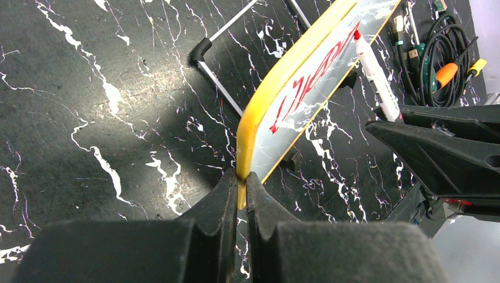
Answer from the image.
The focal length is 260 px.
Q1. Is the marker at (x=374, y=72) found to the left or right of the thin metal rod at (x=203, y=66) in this wrist-cam image?
[A] left [B] right
A1. B

Q2. With a forward move of 6 cm, do the fingertips end up short of where they'd be level with the thin metal rod at (x=203, y=66)?
[A] Yes [B] No
A2. A

Q3. The thin metal rod at (x=203, y=66) is fixed in place. Closer to the camera or farther from it: which way does the marker at (x=374, y=72) have to go to reach it?
[A] closer [B] farther
A3. B

